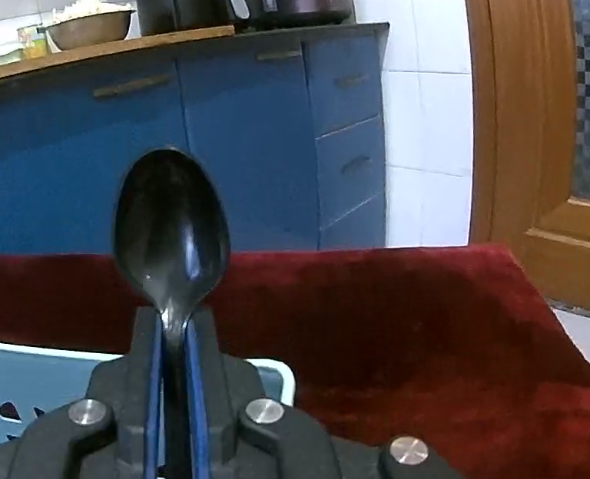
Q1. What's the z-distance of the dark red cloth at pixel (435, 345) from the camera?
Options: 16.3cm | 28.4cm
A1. 28.4cm

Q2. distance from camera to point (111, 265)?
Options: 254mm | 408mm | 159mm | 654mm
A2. 408mm

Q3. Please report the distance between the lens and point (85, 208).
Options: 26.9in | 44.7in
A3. 26.9in

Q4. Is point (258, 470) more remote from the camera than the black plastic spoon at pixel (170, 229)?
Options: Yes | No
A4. No

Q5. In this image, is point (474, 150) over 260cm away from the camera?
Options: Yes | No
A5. No

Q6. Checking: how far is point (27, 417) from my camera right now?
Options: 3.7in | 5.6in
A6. 5.6in

